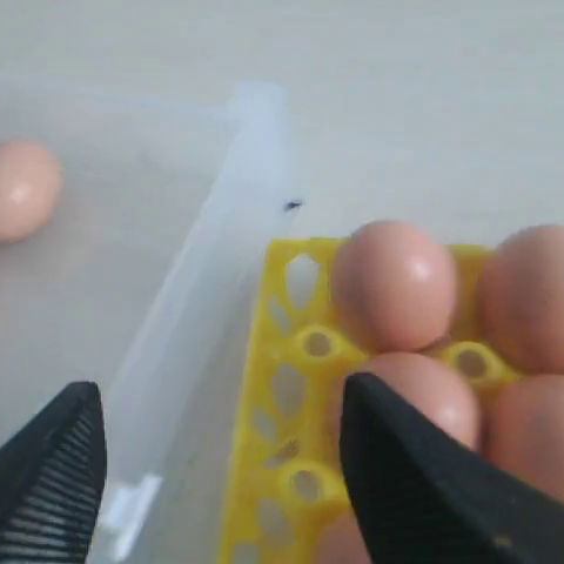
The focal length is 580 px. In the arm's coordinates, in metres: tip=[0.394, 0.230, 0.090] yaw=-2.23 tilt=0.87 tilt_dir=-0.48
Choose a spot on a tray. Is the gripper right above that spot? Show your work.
Tray: at (269, 387)
Where the gripper would land: (263, 476)
Gap right in the image ≈ 0.004 m
Gap up in the image ≈ 0.029 m
Image right, in the arm's axes = (cos(yaw), sin(yaw)) = (cos(-2.23), sin(-2.23)) = (-0.612, -0.790)
Image up, in the arm's axes = (-sin(yaw), cos(yaw)) = (0.790, -0.612)
Move = gap right × image right + gap up × image up = 0.004 × (-0.612, -0.790) + 0.029 × (0.790, -0.612) = (0.020, -0.021) m
Target = tip + move = (0.394, 0.230) + (0.020, -0.021) = (0.414, 0.209) m
Length of the move = √(0.020² + (-0.021)²) = 0.029 m
Lined up (within 0.02 m)? 0.029 ≥ 0.02, so no
